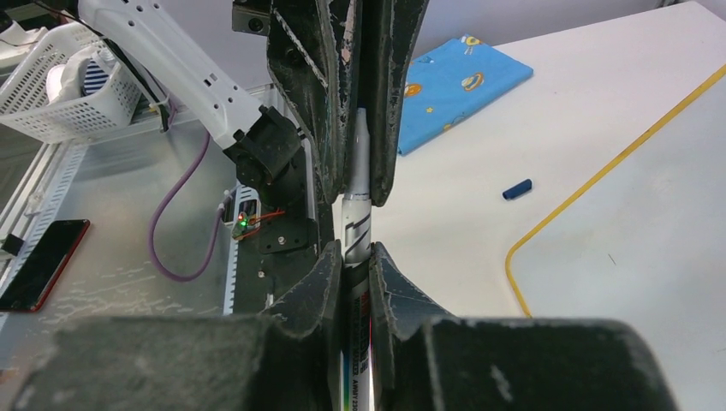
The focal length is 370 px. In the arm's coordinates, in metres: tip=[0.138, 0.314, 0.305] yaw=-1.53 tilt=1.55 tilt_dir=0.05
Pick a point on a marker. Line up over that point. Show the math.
Marker: at (355, 227)
Where the gripper would land: (357, 248)
Gap right in the picture ≈ 0.005 m
Gap up in the picture ≈ -0.010 m (measured in the arm's xy plane; from this camera angle, the point appears above the landing spot)
Picture right, in the arm's axes = (cos(yaw), sin(yaw)) = (cos(-1.53), sin(-1.53)) = (0.041, -0.999)
Picture up, in the arm's axes = (-sin(yaw), cos(yaw)) = (0.999, 0.041)
Move = gap right · picture right + gap up · picture up = 0.005 · (0.041, -0.999) + (-0.010) · (0.999, 0.041) = (-0.010, -0.005) m
New position = tip + move = (0.138, 0.314) + (-0.010, -0.005) = (0.128, 0.309) m
Distance to move = √((-0.010)² + (-0.005)²) = 0.011 m
Lined up before the move (within 0.02 m)? 0.011 < 0.02, so yes
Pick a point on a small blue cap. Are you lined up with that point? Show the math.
Small blue cap: at (515, 189)
Where the gripper would land: (357, 248)
Gap right in the picture ≈ 0.164 m
Gap up in the picture ≈ 0.246 m
Picture right, in the arm's axes = (cos(yaw), sin(yaw)) = (cos(-1.53), sin(-1.53)) = (0.041, -0.999)
Picture up, in the arm's axes = (-sin(yaw), cos(yaw)) = (0.999, 0.041)
Move = gap right · picture right + gap up · picture up = 0.164 · (0.041, -0.999) + 0.246 · (0.999, 0.041) = (0.252, -0.154) m
New position = tip + move = (0.138, 0.314) + (0.252, -0.154) = (0.390, 0.160) m
Distance to move = √(0.252² + (-0.154)²) = 0.295 m
Lined up (within 0.02 m)? 0.295 ≥ 0.02, so no
